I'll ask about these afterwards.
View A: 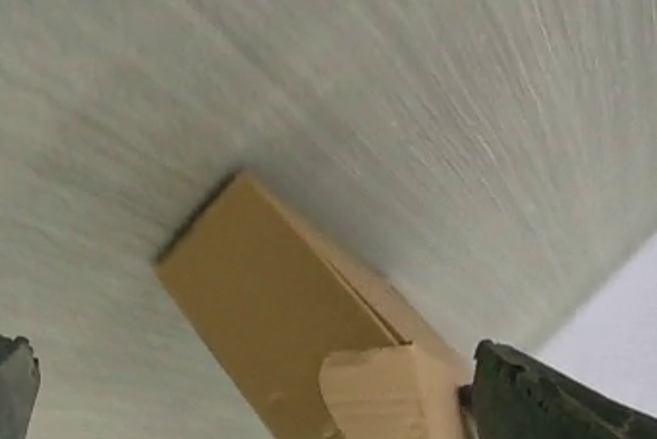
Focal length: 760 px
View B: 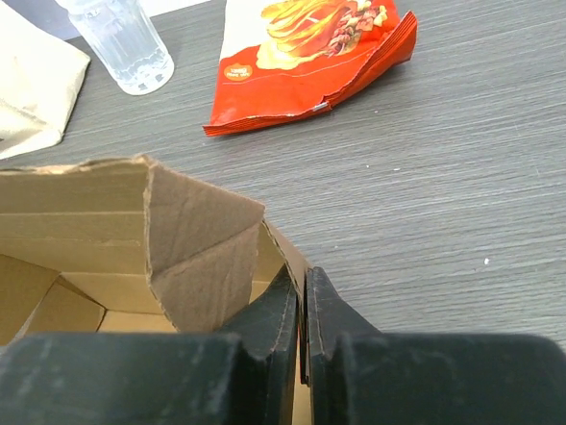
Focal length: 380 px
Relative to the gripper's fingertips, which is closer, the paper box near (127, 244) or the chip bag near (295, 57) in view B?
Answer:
the paper box
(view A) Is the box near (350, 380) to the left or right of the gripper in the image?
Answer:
right
